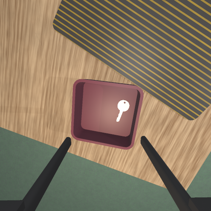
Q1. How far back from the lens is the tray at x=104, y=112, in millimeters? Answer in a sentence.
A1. Measured from the camera, the tray at x=104, y=112 is 258 mm away.

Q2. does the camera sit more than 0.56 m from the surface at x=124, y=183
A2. yes

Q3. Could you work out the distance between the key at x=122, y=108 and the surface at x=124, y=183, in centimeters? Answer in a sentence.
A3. The direct distance between the key at x=122, y=108 and the surface at x=124, y=183 works out to 139.7 cm.

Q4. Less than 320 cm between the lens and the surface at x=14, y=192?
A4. yes

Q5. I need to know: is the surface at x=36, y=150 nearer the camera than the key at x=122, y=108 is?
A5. no

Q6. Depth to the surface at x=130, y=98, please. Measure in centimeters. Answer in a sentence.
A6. The z-distance from the camera to the surface at x=130, y=98 is 24.2 cm.

